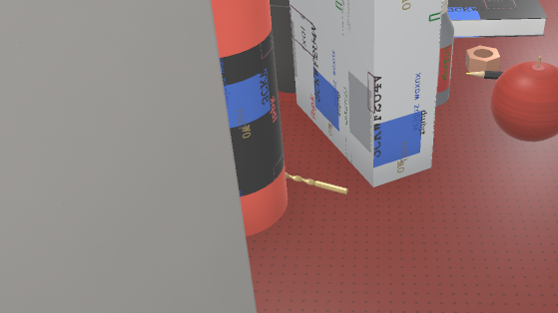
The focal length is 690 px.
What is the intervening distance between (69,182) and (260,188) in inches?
9.80

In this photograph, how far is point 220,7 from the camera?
433 mm

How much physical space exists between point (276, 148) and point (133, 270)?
213 millimetres

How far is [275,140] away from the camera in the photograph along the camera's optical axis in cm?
51.6

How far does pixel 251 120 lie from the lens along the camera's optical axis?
48.6 cm

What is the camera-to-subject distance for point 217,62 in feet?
1.04

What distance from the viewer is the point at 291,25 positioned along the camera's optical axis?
2.121 ft

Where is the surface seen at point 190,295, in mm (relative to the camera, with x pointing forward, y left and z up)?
(363, 46, -73)

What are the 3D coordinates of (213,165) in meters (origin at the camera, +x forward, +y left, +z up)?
(0.339, 0.032, -0.005)

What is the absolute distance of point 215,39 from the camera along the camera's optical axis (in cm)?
31.5

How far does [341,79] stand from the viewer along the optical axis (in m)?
0.57

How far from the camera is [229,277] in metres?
0.38

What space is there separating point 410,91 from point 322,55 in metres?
0.10

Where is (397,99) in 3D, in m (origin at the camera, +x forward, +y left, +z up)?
(0.537, -0.093, 0.045)

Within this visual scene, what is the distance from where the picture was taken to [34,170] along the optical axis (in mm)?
270
